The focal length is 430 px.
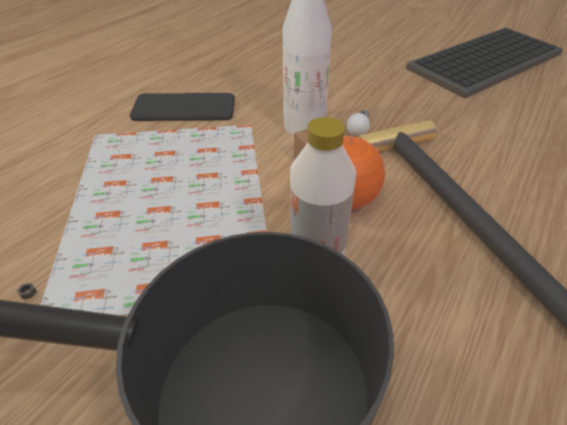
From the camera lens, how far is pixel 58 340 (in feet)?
0.893

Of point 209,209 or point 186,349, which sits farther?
point 209,209

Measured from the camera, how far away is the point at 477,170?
53.8cm

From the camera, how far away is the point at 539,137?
1.943 ft

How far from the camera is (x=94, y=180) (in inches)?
20.83

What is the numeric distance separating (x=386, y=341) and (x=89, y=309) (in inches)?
10.67

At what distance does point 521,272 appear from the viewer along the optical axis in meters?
0.397

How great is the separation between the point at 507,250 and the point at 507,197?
0.379 feet

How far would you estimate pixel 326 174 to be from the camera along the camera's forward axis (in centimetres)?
35.0

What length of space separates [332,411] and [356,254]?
0.164 m

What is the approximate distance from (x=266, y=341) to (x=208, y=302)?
0.059 m

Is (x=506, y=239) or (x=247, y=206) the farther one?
(x=247, y=206)

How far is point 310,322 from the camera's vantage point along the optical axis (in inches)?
14.86

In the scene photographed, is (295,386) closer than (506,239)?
Yes

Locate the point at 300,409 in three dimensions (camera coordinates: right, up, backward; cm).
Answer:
(1.3, -14.9, -32.4)

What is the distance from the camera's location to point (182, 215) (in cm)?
48.3

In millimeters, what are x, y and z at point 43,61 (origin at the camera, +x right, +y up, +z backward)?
(-408, 257, -760)
